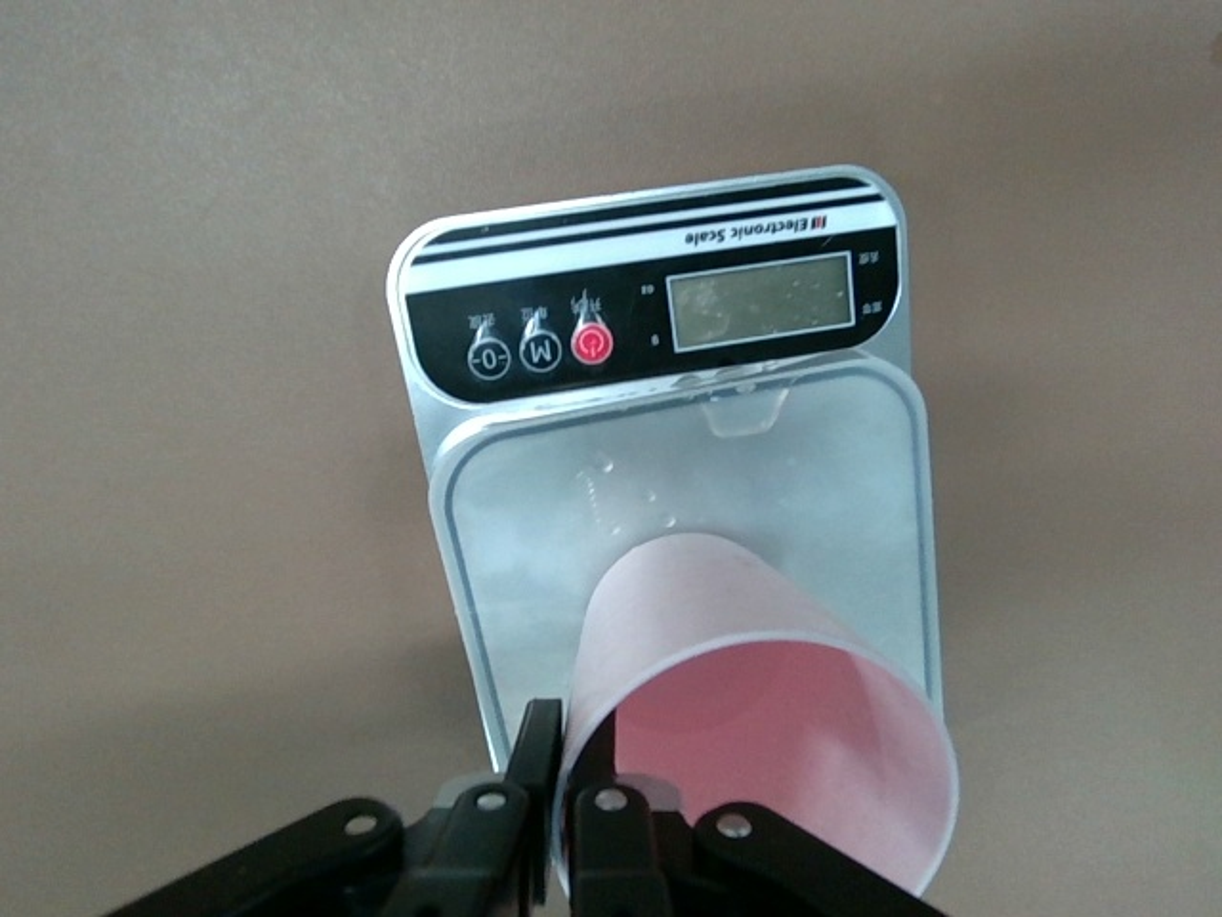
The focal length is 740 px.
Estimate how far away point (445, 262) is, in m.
0.197
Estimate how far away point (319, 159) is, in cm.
20.8
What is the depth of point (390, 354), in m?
0.225
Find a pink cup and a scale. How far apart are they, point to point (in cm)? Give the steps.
Pink cup: pixel (745, 698), depth ≈ 21.2 cm
Scale: pixel (642, 367), depth ≈ 20.9 cm
Offset across the image ≈ 9.9 cm
Depth offset = 21.2 − 20.9 = 0.3 cm
Total distance = √(offset across the image² + depth offset²) = √(9.9² + 0.3²) = 9.9 cm
